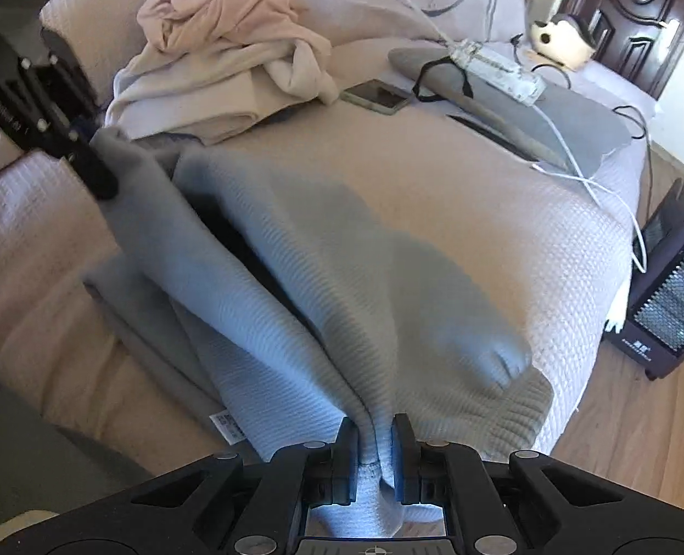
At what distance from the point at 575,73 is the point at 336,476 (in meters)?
1.753

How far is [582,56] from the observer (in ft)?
4.081

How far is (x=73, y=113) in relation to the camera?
23.0 cm

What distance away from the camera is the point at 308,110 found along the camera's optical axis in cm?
48.8

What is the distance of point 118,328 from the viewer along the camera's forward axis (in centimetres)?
25.2

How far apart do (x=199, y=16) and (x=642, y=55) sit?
3721 millimetres

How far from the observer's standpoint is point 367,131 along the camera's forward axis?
0.462 m

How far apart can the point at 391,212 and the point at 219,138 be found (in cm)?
21.9

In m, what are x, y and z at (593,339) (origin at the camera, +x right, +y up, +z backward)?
(0.240, -0.054, -0.335)

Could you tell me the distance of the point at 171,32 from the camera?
14.28 inches

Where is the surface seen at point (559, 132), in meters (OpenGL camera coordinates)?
(0.299, 0.214, -0.494)

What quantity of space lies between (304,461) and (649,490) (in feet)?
2.970

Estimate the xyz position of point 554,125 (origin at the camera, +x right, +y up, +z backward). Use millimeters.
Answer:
(295, 226, -499)

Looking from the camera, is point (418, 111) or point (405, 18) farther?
point (405, 18)

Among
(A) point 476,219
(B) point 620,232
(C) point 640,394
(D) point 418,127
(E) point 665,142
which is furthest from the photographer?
(E) point 665,142

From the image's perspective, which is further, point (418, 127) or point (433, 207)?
point (418, 127)

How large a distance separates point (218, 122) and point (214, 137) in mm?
20

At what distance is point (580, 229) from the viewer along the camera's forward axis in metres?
0.385

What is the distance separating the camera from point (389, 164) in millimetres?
411

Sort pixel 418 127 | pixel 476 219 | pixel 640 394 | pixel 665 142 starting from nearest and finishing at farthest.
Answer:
1. pixel 476 219
2. pixel 418 127
3. pixel 640 394
4. pixel 665 142

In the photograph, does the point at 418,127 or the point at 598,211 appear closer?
the point at 598,211

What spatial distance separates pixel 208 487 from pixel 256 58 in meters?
0.449

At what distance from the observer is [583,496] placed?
2.37 inches
